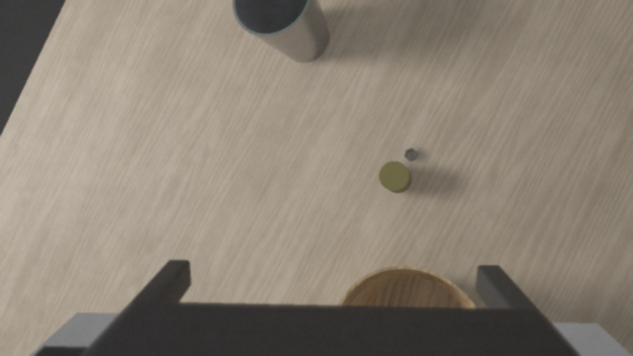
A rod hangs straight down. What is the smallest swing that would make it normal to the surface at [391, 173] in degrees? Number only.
0
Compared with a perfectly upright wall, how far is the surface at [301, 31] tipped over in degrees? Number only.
7
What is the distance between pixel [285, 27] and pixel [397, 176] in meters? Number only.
0.24
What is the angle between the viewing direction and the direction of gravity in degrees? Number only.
19
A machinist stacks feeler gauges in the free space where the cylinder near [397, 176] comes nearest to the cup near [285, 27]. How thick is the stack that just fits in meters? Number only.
0.16
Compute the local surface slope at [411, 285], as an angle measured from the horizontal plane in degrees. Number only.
0
